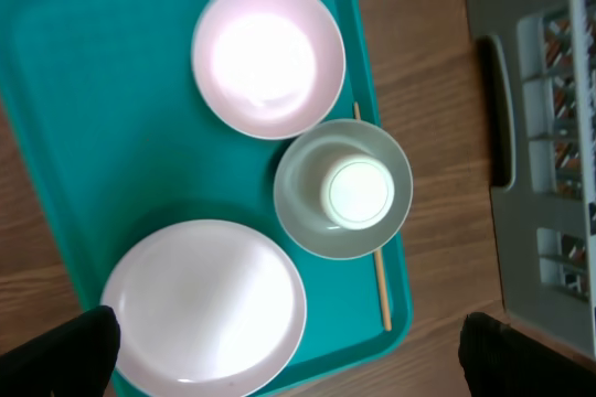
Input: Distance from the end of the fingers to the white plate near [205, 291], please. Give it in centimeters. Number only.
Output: 26.9
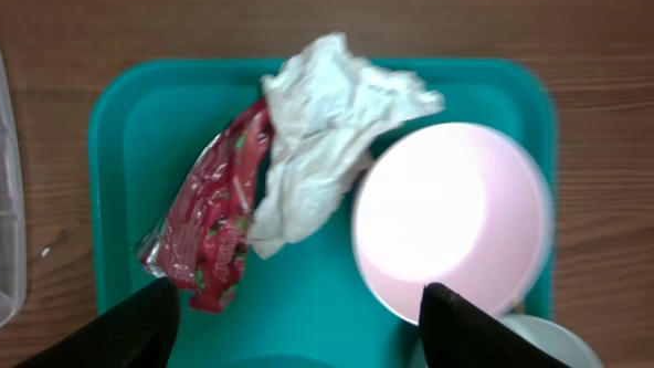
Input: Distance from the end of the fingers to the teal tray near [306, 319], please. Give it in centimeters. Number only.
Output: 16.9
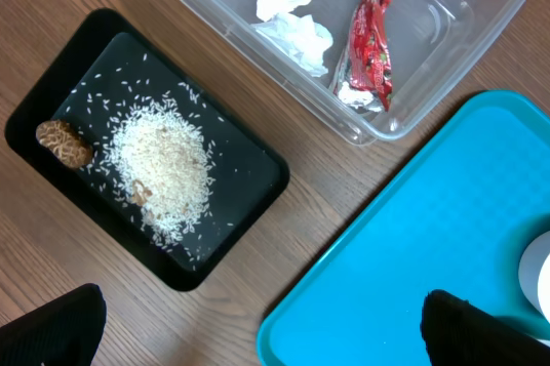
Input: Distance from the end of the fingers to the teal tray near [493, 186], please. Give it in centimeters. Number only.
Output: 37.9
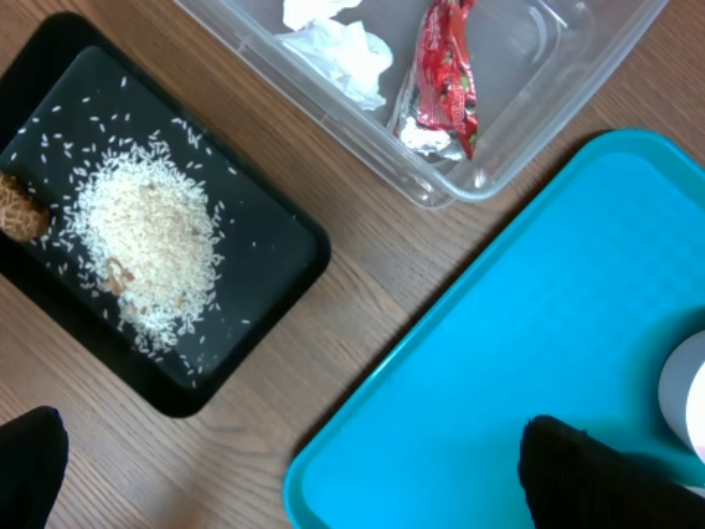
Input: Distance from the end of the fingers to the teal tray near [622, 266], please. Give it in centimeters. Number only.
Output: 37.9
